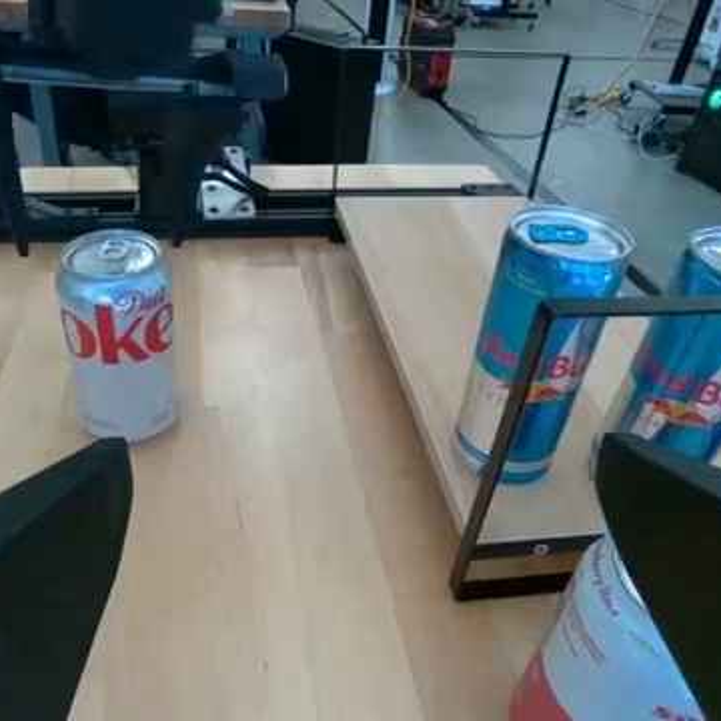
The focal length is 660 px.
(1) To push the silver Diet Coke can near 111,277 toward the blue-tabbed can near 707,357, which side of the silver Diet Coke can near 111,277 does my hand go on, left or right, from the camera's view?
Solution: left
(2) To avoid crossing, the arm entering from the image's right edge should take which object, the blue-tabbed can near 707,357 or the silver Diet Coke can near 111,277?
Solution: the blue-tabbed can
